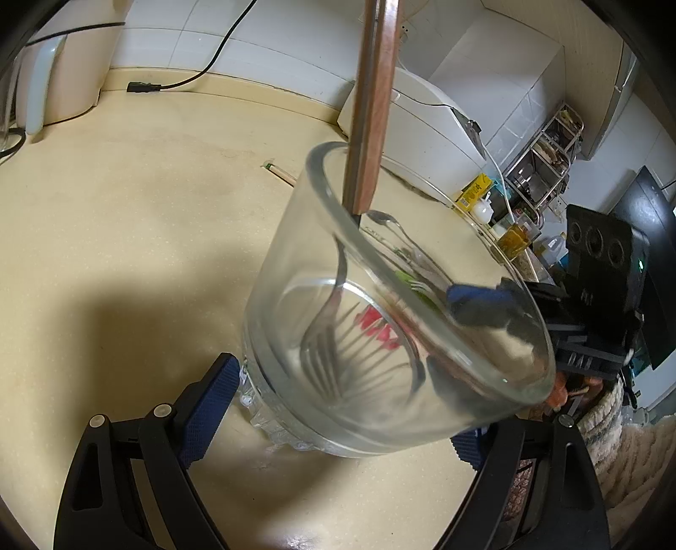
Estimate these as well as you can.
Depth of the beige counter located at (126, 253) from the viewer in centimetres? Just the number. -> 12.3
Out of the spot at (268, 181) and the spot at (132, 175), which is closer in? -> spot at (132, 175)
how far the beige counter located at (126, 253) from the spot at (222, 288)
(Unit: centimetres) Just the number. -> 6.9
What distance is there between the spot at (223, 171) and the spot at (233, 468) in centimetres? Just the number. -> 24.3
